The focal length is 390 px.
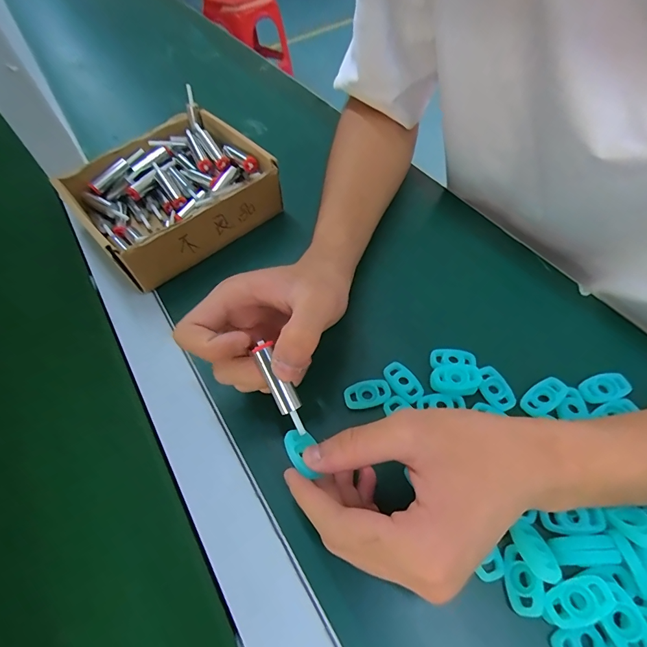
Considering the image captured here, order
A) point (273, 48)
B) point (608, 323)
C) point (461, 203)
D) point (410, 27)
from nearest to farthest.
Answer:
point (410, 27) < point (608, 323) < point (461, 203) < point (273, 48)

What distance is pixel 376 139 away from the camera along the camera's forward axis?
350 millimetres

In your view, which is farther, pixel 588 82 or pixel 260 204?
pixel 260 204

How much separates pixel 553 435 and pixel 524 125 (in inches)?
8.49

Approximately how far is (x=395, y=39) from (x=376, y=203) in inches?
4.76

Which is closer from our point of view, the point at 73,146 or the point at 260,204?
the point at 260,204

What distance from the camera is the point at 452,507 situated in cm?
16.7

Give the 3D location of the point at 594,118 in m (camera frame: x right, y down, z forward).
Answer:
(0.155, -0.118, 0.221)

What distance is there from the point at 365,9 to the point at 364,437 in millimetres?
311

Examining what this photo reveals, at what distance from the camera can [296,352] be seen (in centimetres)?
21.5

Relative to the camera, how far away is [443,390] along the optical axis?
0.268 m

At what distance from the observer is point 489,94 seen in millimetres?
280

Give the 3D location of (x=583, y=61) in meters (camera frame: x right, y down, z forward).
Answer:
(0.139, -0.140, 0.206)

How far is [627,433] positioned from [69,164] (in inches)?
40.07

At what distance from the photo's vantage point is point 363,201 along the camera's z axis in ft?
1.078

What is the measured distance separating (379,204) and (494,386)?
18.4 cm

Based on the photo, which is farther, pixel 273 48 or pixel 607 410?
pixel 273 48

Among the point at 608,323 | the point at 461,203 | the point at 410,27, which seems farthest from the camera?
the point at 461,203

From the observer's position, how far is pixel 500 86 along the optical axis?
272 millimetres

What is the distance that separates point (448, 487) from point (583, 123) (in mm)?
222

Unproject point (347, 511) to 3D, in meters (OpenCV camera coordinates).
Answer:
(0.011, 0.087, 0.179)

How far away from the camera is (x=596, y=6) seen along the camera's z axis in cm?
19.0

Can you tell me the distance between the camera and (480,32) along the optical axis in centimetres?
25.5
